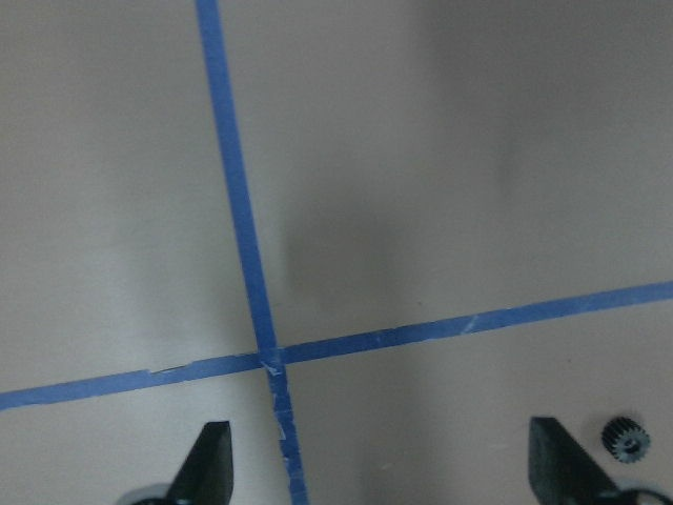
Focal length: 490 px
Could you work out how far sideways the hand must move to line up with the small dark toothed bearing gear? A rough figure will do. Reply in plain English.
About 14 centimetres right, I think.
How far must the jaws travel forward to reach the level of the small dark toothed bearing gear? A rough figure will do. Reply in plain English.
Around 10 centimetres forward.
Find how much the small dark toothed bearing gear is above or below the end effector axis, per the wrist camera. A rough figure will do. Reply in plain English.
Move 5 centimetres down.
